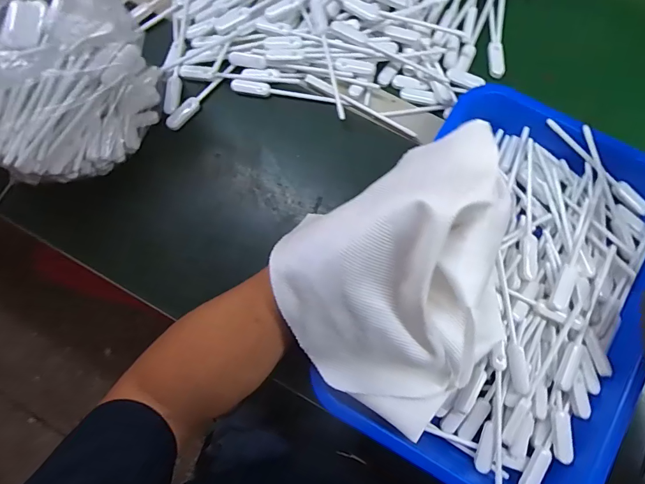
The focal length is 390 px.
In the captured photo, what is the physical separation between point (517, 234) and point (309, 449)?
366 mm

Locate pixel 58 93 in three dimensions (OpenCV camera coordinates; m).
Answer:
(-0.238, -0.134, 0.367)

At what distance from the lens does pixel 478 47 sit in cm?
45.9

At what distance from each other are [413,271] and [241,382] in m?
0.194

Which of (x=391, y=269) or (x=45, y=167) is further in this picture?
(x=45, y=167)

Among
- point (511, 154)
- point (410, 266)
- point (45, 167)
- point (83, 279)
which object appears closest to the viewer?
point (410, 266)

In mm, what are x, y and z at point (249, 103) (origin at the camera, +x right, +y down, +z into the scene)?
(-83, -161, 461)

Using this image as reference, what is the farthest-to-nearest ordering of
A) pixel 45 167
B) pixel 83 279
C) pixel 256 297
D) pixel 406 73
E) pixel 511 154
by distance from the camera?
pixel 83 279, pixel 406 73, pixel 511 154, pixel 45 167, pixel 256 297

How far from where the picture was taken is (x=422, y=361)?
31.2 centimetres

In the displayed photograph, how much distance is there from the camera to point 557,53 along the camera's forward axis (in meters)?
0.505

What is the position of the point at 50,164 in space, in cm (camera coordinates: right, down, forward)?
(-24.9, -7.1, 37.2)

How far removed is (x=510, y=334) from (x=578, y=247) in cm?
10.8

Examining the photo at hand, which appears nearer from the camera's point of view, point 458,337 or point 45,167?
point 458,337

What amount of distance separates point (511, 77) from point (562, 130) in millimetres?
180

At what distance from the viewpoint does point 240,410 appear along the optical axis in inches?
19.57

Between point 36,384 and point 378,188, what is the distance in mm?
1160

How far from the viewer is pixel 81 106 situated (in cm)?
37.7

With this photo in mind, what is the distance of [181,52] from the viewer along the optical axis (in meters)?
0.475

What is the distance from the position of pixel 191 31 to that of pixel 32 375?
1015 mm

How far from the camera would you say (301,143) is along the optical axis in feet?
1.457

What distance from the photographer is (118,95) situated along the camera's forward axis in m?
0.405

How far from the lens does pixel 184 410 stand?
14.21 inches

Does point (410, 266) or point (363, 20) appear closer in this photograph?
point (410, 266)
